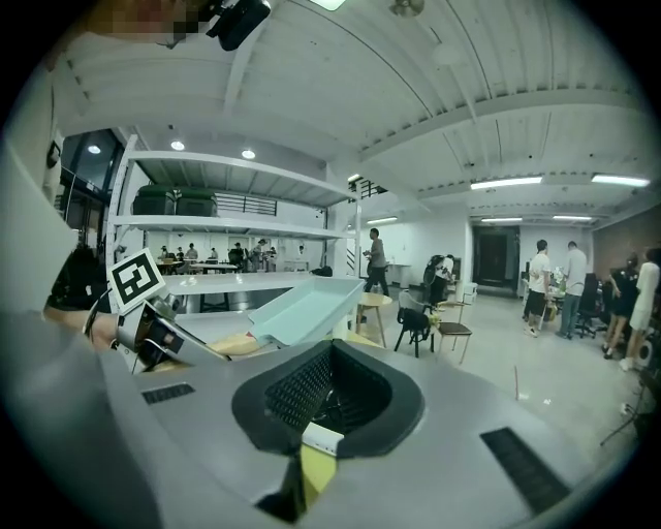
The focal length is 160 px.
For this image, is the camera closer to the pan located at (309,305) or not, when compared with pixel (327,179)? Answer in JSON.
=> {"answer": true}
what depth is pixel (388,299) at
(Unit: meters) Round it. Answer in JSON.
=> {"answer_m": 1.91}
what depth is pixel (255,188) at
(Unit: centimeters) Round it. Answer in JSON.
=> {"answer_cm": 133}
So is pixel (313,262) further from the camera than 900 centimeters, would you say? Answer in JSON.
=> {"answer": false}
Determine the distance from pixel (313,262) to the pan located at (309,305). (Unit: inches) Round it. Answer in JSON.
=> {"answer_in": 161}
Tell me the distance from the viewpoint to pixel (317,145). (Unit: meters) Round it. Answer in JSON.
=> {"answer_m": 1.77}
